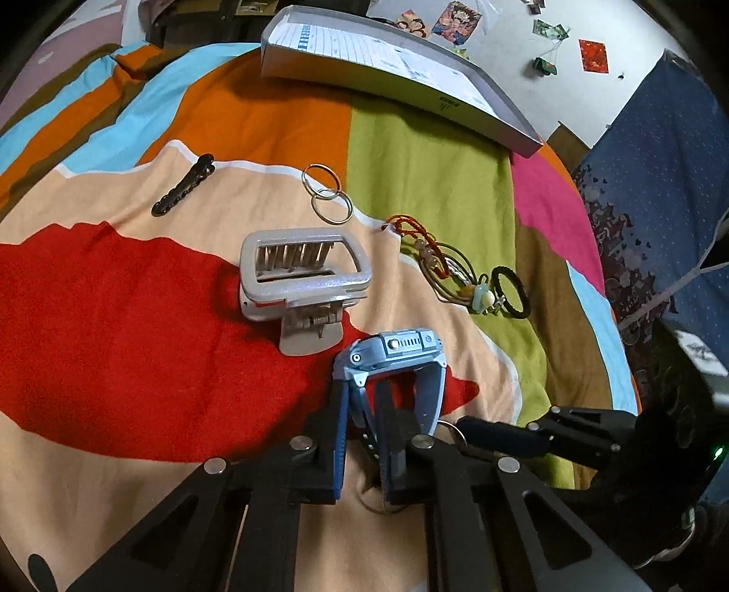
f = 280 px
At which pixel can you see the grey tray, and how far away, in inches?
(401, 78), 7.0 inches
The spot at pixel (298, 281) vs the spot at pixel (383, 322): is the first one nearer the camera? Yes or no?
yes
